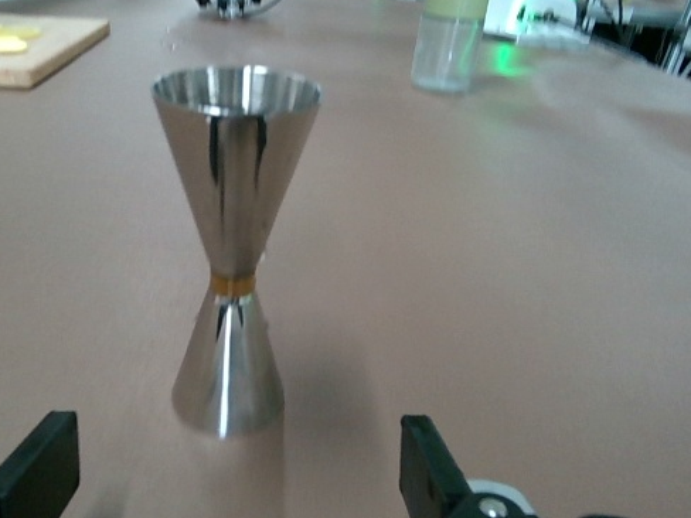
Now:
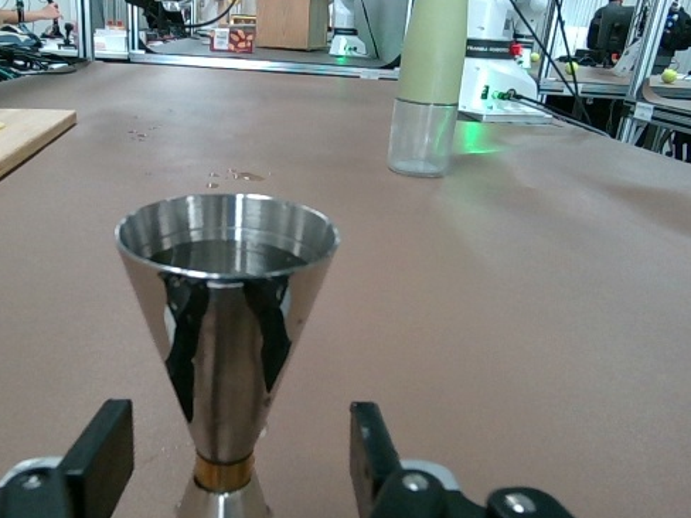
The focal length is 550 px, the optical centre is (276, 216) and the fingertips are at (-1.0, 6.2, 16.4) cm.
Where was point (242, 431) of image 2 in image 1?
[245, 247]
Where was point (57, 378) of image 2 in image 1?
[98, 243]
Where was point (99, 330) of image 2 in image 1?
[133, 207]
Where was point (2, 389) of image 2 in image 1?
[52, 250]
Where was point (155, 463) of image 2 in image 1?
[180, 303]
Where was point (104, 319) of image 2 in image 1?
[137, 200]
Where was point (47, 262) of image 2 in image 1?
[87, 153]
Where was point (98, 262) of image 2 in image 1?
[132, 154]
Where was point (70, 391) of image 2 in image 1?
[109, 253]
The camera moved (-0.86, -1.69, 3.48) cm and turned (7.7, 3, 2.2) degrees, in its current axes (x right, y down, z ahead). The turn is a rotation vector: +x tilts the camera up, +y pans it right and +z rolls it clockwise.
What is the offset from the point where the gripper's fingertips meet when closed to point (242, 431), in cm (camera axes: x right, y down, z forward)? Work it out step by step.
Match in image 1: (245, 247)
Lens distortion: small
Without the rotation = (245, 247) rotated by (-7.7, -3, -2.2) degrees = (218, 324)
Shift in y = 324 - 431 = -107 px
Pixels from centre = 324 - 216 = 108 px
Depth = (focal length * move down - pixels from centre * move ahead) / shift = (550 * (-1.69) - 108 * 3.48) / (-107) = (-929.5 - 375.84) / (-107) = -1305.34 / (-107) = 12.2 cm
Right of the camera = (x - centre x) * depth / focal length = (242 - 276) * 12.2 / 550 = -0.8 cm
Down from the camera = (y - centre y) * depth / focal length = (431 - 216) * 12.2 / 550 = 4.8 cm
From the fingertips = (right, down, depth) - fingertips = (-0.8, 4.8, 12.2) - (-1.0, 6.2, 16.4) = (0.2, -1.4, -4.2) cm
Between the fingers? maybe
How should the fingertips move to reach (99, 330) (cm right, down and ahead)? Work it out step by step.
Match in image 1: (133, 207)
Lens distortion: small
Without the rotation = (133, 207) rotated by (-7.7, -3, -2.2) degrees = (102, 288)
Shift in y = 288 - 330 = -42 px
Pixels from centre = 288 - 216 = 72 px
Depth = (focal length * move down - pixels from centre * move ahead) / shift = (550 * (-1.69) - 72 * 3.48) / (-42) = (-929.5 - 250.56) / (-42) = -1180.06 / (-42) = 28.1 cm
Right of the camera = (x - centre x) * depth / focal length = (99 - 276) * 28.1 / 550 = -9.0 cm
Down from the camera = (y - centre y) * depth / focal length = (330 - 216) * 28.1 / 550 = 5.8 cm
From the fingertips = (right, down, depth) - fingertips = (-9.0, 5.8, 28.1) - (-1.0, 6.2, 16.4) = (-8.0, -0.4, 11.7) cm
Between the fingers? no
